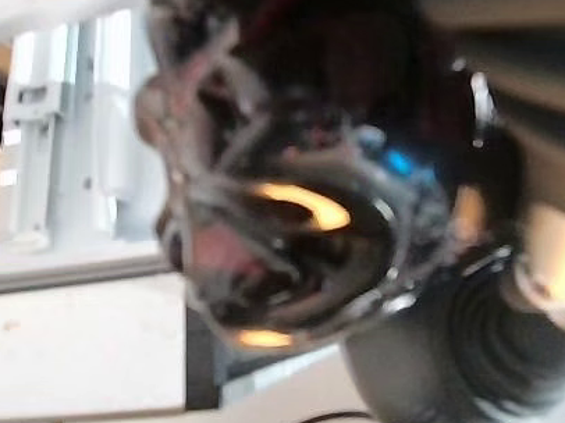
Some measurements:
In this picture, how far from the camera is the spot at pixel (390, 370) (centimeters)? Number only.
16.6
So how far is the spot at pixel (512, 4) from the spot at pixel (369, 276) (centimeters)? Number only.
6.6
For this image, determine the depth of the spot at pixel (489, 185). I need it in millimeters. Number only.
94
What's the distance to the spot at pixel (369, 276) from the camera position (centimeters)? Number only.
10.6
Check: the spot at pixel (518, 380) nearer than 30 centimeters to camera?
Yep
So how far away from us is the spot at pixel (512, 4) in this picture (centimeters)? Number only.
5.8
